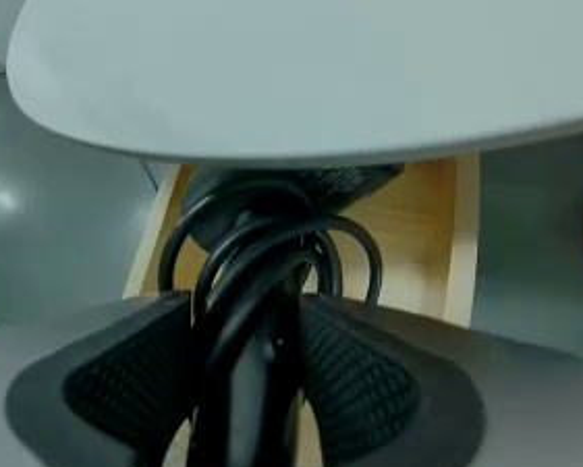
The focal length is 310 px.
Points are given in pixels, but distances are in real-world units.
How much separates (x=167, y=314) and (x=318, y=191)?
7.3 centimetres

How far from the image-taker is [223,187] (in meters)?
0.117

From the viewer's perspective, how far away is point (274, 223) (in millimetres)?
119

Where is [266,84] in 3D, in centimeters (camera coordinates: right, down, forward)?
(-0.6, -3.7, 7.2)

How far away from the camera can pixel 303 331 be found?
0.391 ft

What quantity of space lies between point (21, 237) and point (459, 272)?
5.719 feet

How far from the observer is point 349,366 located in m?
0.095

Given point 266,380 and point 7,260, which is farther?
point 7,260

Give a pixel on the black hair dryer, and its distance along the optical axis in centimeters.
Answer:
[235, 399], 11.2 centimeters

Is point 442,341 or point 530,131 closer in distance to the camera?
point 530,131

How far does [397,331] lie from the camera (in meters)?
0.091

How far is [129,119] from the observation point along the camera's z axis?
81 millimetres

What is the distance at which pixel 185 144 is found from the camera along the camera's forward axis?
74mm

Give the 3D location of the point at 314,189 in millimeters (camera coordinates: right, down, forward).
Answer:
(9, -17, 128)

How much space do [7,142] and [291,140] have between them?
91.62 inches

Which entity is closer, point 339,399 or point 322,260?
point 339,399

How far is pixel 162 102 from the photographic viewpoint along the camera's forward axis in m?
0.079

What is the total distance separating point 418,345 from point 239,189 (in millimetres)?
77
